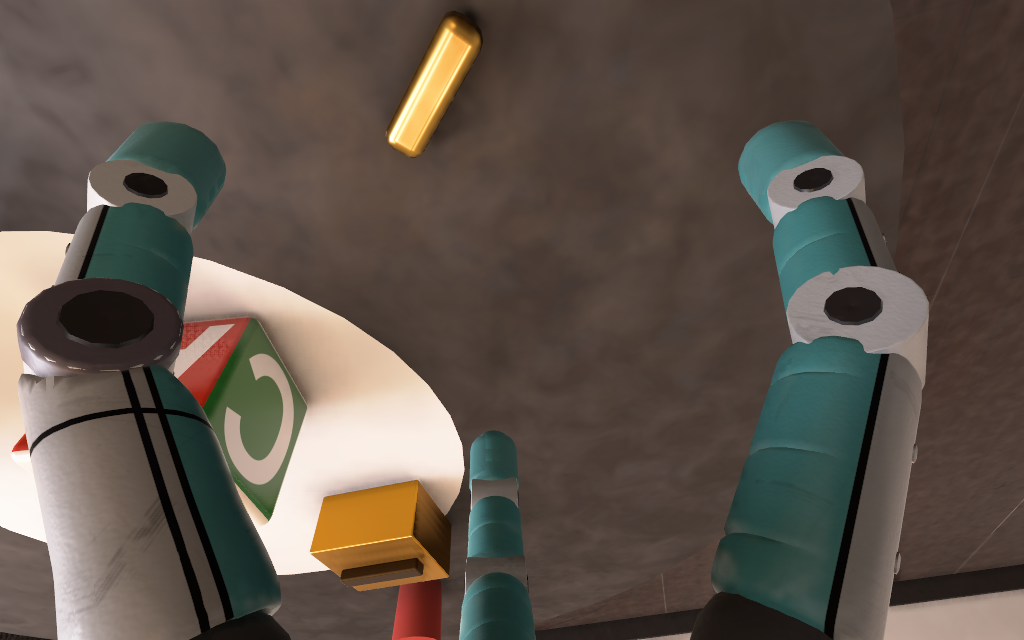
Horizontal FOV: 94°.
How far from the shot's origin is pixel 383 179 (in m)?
0.24

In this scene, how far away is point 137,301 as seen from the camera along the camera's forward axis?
2.36 inches

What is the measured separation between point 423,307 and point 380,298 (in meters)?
0.03

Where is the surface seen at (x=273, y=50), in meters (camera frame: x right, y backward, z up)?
(-0.097, -0.197, 0.110)

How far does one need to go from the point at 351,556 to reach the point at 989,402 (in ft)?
5.64

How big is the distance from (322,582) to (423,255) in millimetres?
475

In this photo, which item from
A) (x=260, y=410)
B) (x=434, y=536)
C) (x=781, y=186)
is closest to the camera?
(x=781, y=186)

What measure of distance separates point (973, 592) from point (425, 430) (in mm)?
2966

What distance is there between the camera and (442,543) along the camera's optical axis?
440mm

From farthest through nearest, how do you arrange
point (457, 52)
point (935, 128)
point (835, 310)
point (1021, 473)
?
point (1021, 473) > point (935, 128) > point (457, 52) > point (835, 310)

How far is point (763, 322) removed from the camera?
1.028 ft

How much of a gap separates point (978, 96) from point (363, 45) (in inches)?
40.11

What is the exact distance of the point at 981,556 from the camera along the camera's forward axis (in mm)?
2075

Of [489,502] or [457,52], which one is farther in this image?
[457,52]

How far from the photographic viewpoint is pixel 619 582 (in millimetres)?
600

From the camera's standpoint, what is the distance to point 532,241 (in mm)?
264

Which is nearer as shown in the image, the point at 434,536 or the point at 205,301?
the point at 205,301

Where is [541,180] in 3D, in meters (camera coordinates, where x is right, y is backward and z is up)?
(0.015, -0.240, 0.070)

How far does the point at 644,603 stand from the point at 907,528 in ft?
3.67

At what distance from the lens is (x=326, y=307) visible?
28.7 centimetres

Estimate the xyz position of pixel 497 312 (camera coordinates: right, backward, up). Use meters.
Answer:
(-0.009, -0.296, 0.005)

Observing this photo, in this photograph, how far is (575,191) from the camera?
24.5 cm

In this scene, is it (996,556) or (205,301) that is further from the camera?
(996,556)
